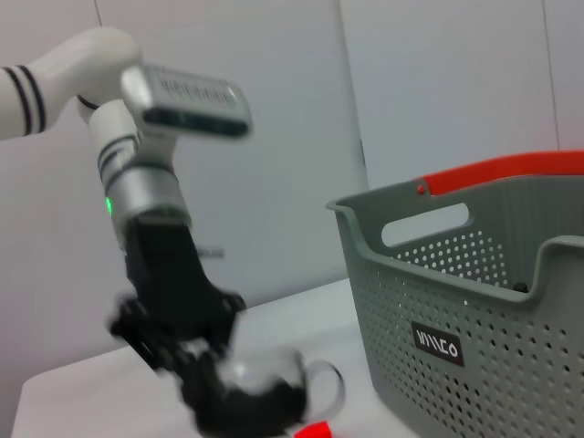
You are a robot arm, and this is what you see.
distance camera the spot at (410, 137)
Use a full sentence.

Along the camera's viewing axis, the spot at (410, 137) is 0.848m out.

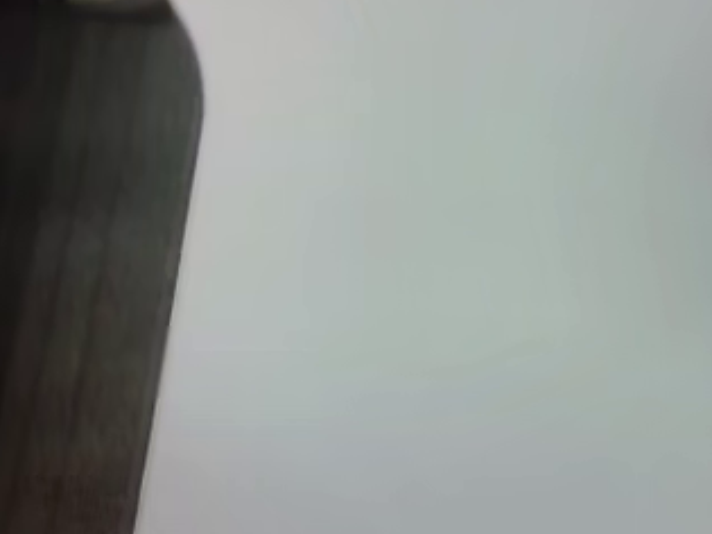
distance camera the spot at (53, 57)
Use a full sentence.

Along the camera's viewing axis, the spot at (53, 57) is 1.357m out.

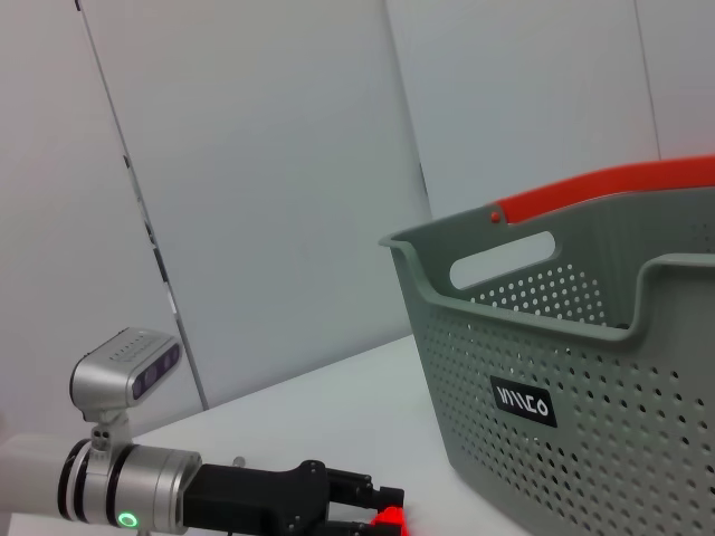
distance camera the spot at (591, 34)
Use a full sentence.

Along the camera's viewing axis, the spot at (591, 34) is 0.667m out.

